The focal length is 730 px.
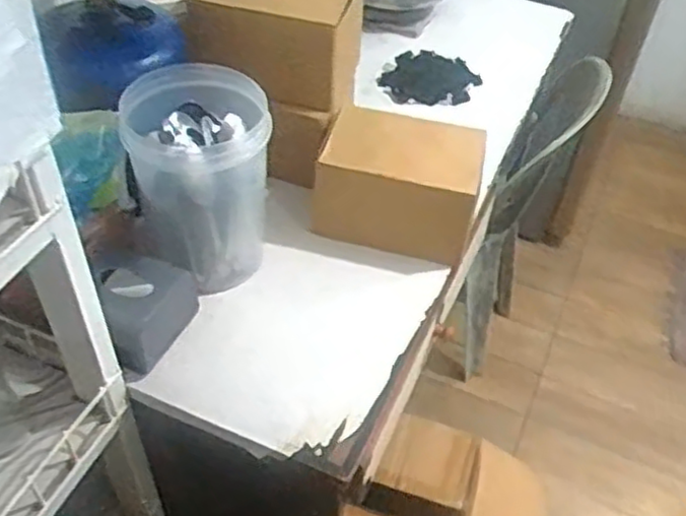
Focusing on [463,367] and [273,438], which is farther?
[463,367]

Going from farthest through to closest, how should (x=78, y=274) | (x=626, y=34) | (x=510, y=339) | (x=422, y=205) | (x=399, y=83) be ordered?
(x=510, y=339) → (x=626, y=34) → (x=399, y=83) → (x=422, y=205) → (x=78, y=274)

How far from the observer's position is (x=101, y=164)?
0.797 meters

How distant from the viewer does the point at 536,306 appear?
85.37 inches

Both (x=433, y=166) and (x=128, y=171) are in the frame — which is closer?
(x=128, y=171)

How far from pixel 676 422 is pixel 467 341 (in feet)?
2.022

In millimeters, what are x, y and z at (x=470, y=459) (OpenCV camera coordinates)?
(213, 338, 1231)

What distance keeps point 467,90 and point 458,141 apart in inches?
14.26

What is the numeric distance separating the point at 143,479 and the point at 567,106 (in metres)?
1.105

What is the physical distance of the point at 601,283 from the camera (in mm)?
2126

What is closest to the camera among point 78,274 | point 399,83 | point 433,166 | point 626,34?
point 78,274

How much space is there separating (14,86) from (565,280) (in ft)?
6.258

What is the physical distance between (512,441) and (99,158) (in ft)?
4.148

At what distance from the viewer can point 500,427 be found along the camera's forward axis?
5.717 ft

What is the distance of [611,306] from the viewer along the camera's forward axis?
81.33 inches

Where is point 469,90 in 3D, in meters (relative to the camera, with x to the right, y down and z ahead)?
(0.216, -0.285, 1.255)

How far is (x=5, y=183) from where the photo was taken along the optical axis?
1.669 ft

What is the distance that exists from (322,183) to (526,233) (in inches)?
43.00

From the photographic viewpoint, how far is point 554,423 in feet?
5.877

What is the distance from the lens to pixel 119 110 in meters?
0.834

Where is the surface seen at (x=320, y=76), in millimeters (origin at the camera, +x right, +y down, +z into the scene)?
(-30, -239, 967)

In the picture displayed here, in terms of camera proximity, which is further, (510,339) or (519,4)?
(510,339)

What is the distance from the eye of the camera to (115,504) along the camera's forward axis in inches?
38.52
